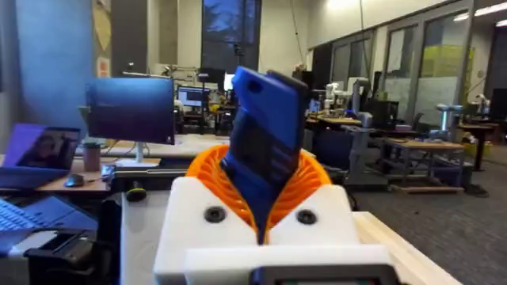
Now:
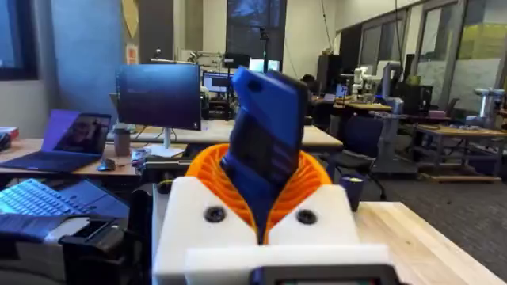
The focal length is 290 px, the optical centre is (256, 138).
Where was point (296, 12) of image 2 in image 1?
[270, 29]
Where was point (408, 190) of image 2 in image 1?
[379, 201]
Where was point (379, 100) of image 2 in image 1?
[349, 114]
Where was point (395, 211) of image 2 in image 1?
[363, 220]
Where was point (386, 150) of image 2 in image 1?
[358, 162]
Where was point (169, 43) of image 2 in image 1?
[142, 56]
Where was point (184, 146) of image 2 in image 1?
[158, 160]
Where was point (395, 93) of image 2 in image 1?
[365, 108]
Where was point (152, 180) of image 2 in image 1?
[121, 189]
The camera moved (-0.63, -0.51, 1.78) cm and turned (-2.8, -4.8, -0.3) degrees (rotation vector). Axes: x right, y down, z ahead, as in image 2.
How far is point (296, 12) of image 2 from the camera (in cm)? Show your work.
In image 1: (270, 29)
Lens distortion: small
Corrected for the turn = (270, 29) rotated by (2.8, 4.8, 0.3) degrees = (296, 12)
Disparity in x = 296 − 296 = 0 px, too small to triangulate
Estimated depth ≈ 609.2 cm
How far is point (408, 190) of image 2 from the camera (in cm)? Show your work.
In image 1: (379, 201)
Lens distortion: small
Corrected for the turn = (379, 201) rotated by (2.8, 4.8, 0.3) degrees = (407, 189)
Disparity in x = 407 − 408 = -1 px, too small to triangulate
Estimated depth ≈ 324.9 cm
